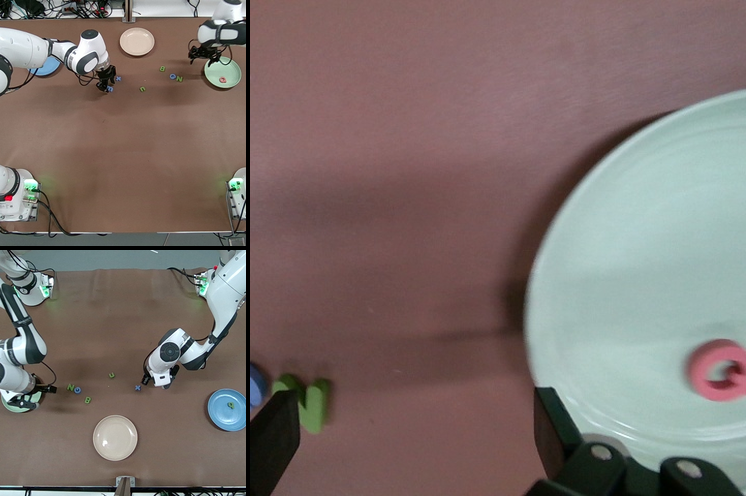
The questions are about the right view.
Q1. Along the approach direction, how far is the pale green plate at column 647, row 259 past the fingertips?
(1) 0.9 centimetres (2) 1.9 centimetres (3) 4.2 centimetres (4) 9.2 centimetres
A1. (3) 4.2 centimetres

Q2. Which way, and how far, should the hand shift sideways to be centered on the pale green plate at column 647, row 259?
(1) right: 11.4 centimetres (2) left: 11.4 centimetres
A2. (1) right: 11.4 centimetres

